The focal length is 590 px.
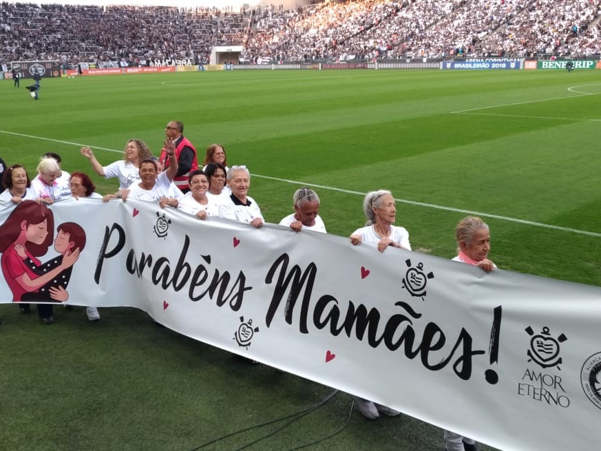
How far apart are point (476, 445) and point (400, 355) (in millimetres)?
859

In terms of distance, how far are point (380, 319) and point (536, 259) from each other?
13.6ft

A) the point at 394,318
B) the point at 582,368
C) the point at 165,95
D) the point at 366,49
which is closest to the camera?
the point at 582,368

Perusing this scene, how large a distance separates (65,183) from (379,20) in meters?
74.9

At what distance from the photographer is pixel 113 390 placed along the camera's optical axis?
16.6ft

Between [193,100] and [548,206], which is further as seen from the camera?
[193,100]

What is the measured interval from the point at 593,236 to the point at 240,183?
5580mm

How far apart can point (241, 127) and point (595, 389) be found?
17.9m

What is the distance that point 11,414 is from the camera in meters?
4.70

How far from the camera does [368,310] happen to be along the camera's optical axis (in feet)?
14.9

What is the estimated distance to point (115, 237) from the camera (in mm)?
6209

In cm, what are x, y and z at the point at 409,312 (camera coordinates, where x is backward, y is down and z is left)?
(-430, 63, -79)

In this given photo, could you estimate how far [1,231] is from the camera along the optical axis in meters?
6.28

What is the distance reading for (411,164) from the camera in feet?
45.6

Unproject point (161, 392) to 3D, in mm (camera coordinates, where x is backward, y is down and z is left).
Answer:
(-5032, 1413, 1179)

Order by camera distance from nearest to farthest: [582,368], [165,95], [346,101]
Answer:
1. [582,368]
2. [346,101]
3. [165,95]

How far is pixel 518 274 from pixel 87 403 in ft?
11.5

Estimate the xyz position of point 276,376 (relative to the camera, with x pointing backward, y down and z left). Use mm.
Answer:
(-5320, 1351, 216)

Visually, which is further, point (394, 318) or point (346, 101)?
point (346, 101)

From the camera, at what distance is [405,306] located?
4323 mm

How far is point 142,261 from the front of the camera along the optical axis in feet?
19.7

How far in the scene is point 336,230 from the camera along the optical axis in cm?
919

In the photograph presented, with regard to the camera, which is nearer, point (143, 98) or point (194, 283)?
point (194, 283)
